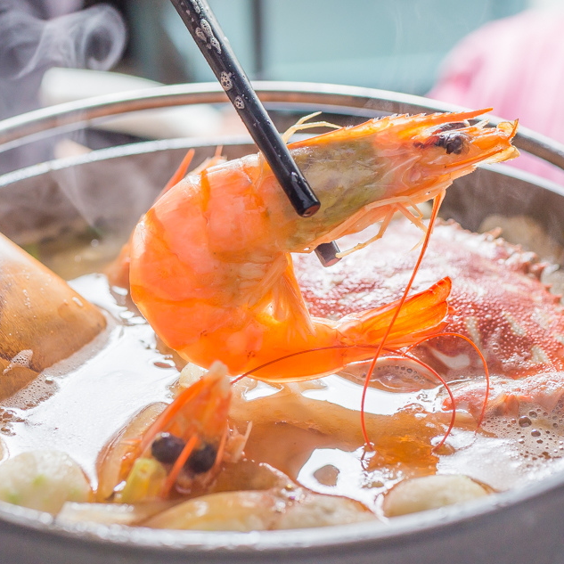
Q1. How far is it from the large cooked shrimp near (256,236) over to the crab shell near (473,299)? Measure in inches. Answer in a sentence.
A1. My estimate is 3.1 in.

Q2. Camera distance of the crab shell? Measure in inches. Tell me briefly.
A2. Looks like 10.9 in.

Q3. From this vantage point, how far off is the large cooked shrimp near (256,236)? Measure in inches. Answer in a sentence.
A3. It's roughly 9.1 in from the lens.

